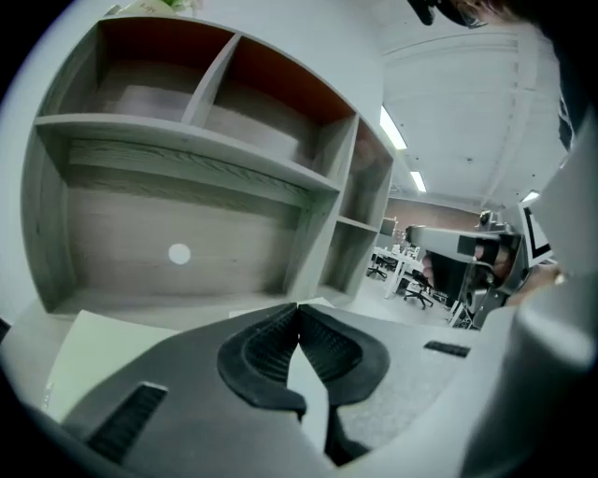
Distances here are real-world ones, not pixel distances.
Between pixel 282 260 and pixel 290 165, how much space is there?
0.285 metres

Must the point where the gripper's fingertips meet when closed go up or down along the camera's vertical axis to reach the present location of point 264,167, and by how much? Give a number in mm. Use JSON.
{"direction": "up", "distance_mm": 186}

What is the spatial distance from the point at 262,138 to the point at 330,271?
0.531 m

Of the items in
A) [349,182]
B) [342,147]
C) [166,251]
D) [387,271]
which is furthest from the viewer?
[387,271]

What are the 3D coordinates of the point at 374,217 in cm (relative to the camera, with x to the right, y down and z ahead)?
(28.2, -7.6, 48.3)

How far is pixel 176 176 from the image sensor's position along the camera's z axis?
0.216m

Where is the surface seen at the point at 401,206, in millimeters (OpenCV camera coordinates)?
(3492, -1041, 4101)

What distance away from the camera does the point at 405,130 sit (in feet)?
5.648

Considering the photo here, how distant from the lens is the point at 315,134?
0.367 meters

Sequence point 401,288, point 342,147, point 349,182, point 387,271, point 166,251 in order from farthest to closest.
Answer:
point 387,271, point 401,288, point 349,182, point 342,147, point 166,251

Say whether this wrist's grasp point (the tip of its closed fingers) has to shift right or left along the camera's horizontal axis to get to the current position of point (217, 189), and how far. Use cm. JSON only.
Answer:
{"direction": "left", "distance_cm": 18.4}

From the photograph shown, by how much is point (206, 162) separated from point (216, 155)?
46 mm

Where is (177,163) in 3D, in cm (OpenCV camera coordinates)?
(-23.6, -14.4, 20.6)

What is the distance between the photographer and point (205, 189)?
10.26 inches

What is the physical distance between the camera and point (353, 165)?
0.484 m

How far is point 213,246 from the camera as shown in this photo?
30.7 centimetres

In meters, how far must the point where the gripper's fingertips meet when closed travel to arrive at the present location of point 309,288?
0.261

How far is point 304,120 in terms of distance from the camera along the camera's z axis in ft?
1.095

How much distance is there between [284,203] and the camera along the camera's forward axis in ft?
1.233

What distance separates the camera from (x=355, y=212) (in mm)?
548

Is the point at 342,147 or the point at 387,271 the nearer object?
the point at 342,147

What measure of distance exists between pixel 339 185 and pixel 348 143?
109 mm

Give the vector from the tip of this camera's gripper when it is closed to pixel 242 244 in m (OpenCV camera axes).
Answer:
(-0.150, -0.036, 0.236)

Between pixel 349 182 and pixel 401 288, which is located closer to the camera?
pixel 349 182

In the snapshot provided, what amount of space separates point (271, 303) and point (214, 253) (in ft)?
0.676

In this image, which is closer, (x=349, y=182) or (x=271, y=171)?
(x=271, y=171)

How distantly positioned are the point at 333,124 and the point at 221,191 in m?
0.348
